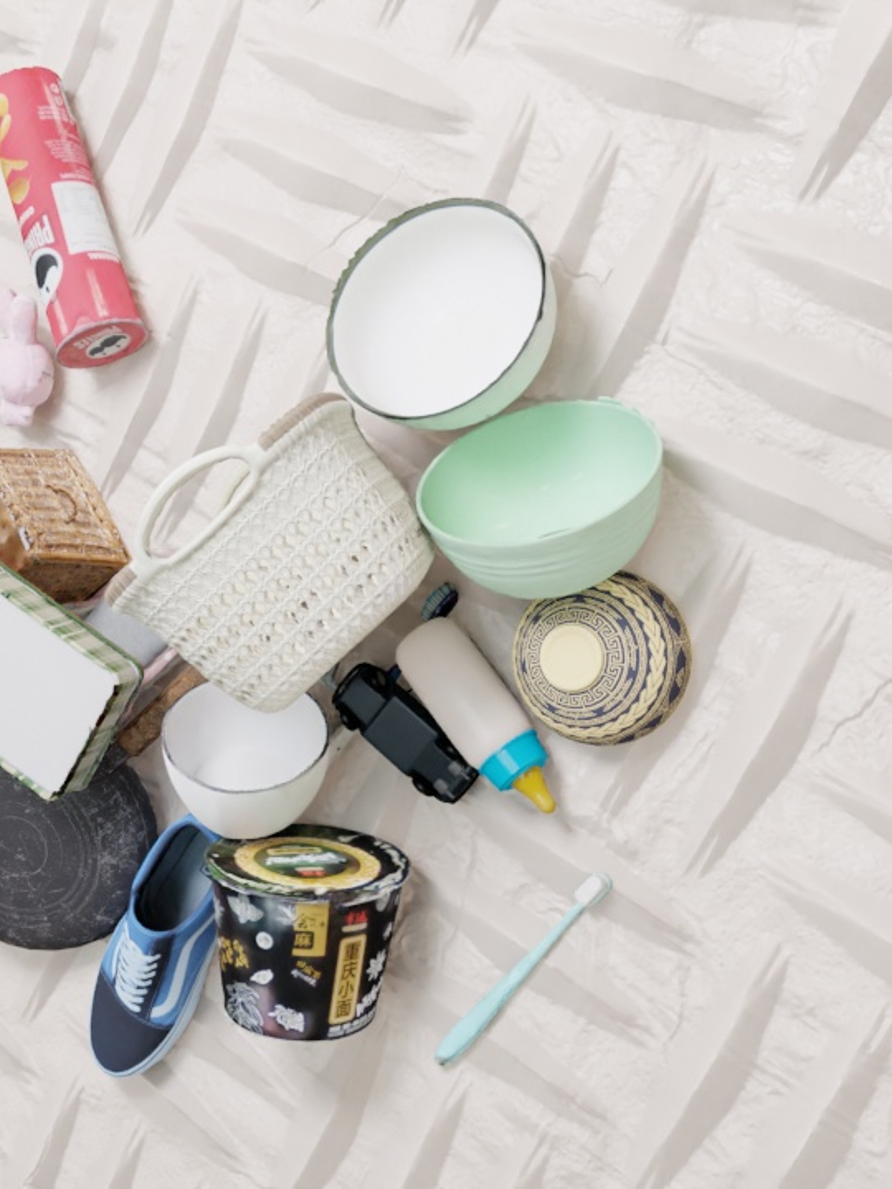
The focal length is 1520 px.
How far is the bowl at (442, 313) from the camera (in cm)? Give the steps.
Opposite edges: (445, 199), (443, 430)
Physical size ≈ 15.0 cm
Size in the image = √((445 - 443)² + (430 - 199)²) = 231 px
Distance from the camera = focal length · physical size / size in the image = 1520 · 15.0 / 231 = 98.7 cm
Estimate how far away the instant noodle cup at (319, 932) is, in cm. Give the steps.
Opposite edges: (307, 823), (307, 1042)
Physical size ≈ 14.6 cm
Size in the image = 1042 - 823 = 219 px
Distance from the camera = focal length · physical size / size in the image = 1520 · 14.6 / 219 = 101.3 cm
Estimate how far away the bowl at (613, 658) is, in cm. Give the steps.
Opposite edges: (512, 658), (691, 658)
Physical size ≈ 11.2 cm
Size in the image = 691 - 512 = 179 px
Distance from the camera = focal length · physical size / size in the image = 1520 · 11.2 / 179 = 95.1 cm
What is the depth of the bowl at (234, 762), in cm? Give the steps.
Opposite edges: (163, 758), (329, 758)
Physical size ≈ 11.4 cm
Size in the image = 329 - 163 = 166 px
Distance from the camera = focal length · physical size / size in the image = 1520 · 11.4 / 166 = 104.4 cm
